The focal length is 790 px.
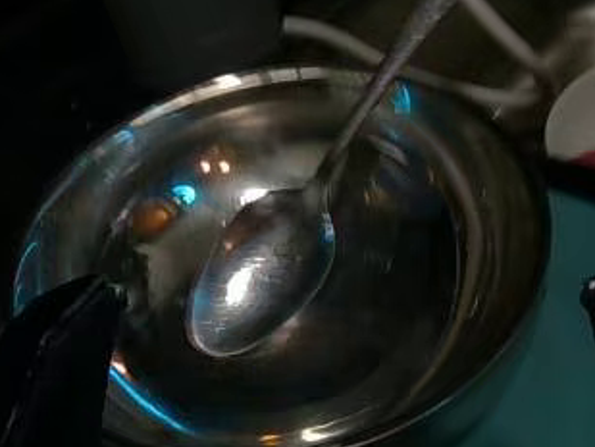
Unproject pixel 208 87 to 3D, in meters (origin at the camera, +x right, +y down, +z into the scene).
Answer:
(-0.032, -0.050, 0.280)

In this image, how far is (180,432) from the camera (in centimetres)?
21.6

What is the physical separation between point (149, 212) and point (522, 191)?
12.5cm

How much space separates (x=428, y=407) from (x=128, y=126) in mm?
147

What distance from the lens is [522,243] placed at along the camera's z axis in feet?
0.759

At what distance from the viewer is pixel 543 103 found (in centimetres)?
60.4

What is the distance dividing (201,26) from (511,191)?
30.5 cm

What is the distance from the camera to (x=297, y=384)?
239 millimetres

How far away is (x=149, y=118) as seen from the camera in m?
0.276

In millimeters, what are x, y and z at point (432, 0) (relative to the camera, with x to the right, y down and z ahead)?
(42, -69, 240)

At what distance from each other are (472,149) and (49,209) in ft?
0.461

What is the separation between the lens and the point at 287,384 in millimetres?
239

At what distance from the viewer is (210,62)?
0.508 m

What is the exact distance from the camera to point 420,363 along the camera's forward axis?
0.768 feet

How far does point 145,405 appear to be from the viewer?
0.224 meters

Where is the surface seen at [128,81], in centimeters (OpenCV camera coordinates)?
(-12.6, -10.6, 57.7)
